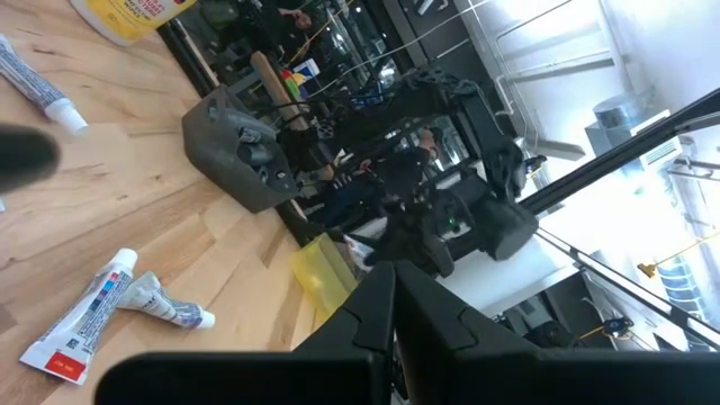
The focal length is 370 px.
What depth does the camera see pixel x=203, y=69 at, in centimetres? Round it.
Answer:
78 centimetres
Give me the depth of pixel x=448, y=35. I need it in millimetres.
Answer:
4735 millimetres
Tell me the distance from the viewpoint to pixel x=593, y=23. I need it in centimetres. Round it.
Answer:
313 centimetres
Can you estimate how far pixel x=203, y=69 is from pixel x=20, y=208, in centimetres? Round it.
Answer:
62 centimetres
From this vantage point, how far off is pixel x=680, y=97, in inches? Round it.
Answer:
103 inches
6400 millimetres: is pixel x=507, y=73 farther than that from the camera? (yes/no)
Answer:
no
